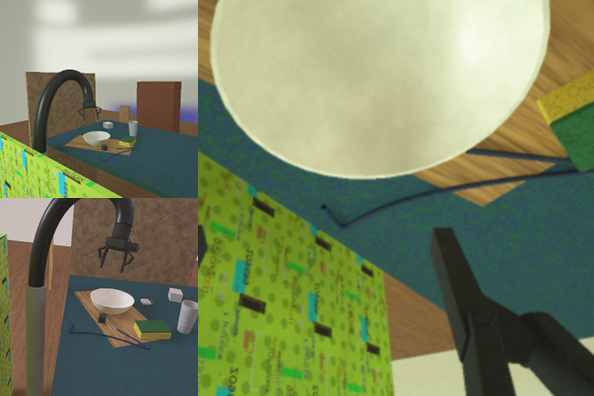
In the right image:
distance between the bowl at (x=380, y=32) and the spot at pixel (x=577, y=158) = 19 cm
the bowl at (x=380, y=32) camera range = 24 cm
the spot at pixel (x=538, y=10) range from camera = 19 cm
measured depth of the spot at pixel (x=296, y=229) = 94 cm
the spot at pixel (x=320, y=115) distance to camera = 27 cm
